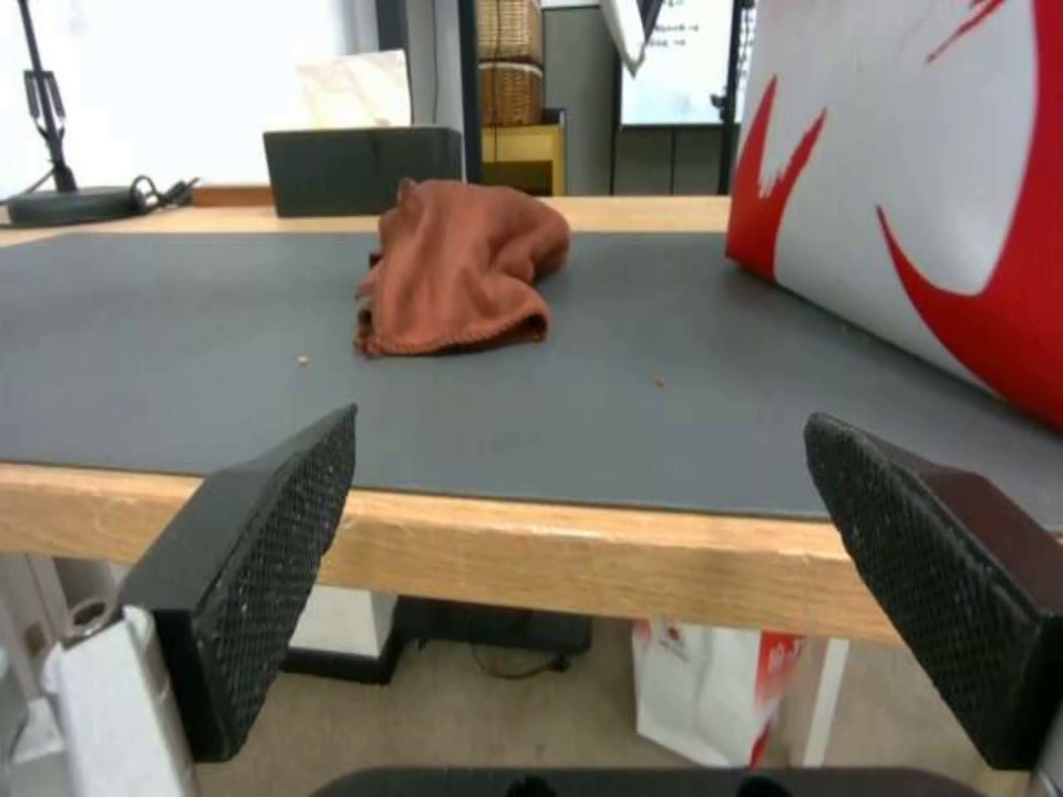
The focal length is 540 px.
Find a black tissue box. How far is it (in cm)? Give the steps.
Location: (327, 173)
Edge pixels: (269, 174), (461, 168)
Apparent span = √((461 − 269)² + (174 − 168)²) = 192 px
Real span ≈ 23.7 cm
Depth = focal length × real span ÷ apparent span = 540 × 23.7 ÷ 192 = 66.7 cm
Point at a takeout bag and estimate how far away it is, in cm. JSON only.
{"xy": [898, 197], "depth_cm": 24.6}
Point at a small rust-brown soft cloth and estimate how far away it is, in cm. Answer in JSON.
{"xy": [466, 250], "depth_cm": 29.3}
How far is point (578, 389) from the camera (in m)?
0.231
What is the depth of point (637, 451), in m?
0.187
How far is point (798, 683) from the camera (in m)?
0.891
